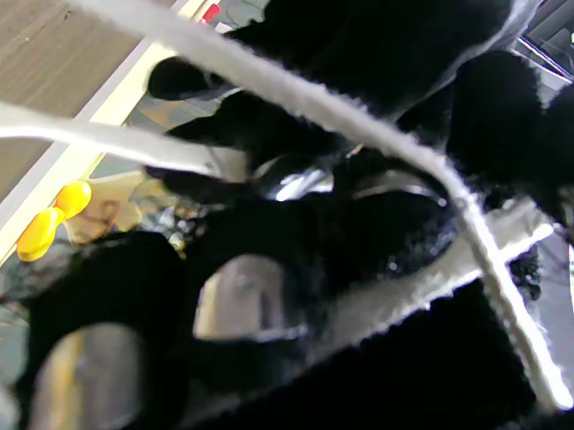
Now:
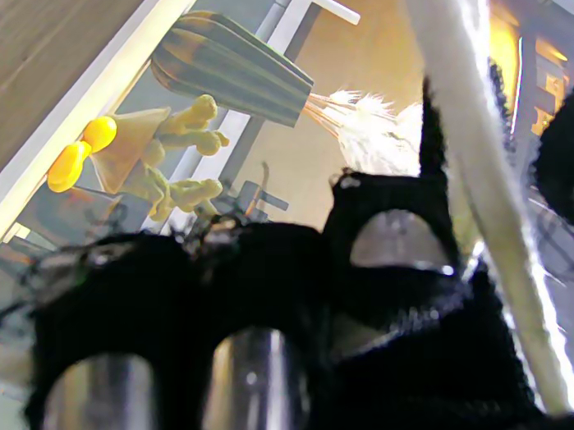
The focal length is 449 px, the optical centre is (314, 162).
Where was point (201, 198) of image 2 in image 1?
hidden
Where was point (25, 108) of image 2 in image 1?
out of view
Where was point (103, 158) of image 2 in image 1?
[77, 224]
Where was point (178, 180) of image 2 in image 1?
hidden
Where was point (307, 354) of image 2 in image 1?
on the gripper
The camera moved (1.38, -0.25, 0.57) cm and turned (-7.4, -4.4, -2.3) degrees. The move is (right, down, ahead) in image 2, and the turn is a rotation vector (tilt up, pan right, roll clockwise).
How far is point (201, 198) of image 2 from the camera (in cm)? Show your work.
Same point in image 1: hidden, so can't triangulate
Depth by eye ≈ 48.0 cm
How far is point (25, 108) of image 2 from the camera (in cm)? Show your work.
Same point in image 1: out of view, so can't triangulate
Depth by eye ≈ 38.3 cm
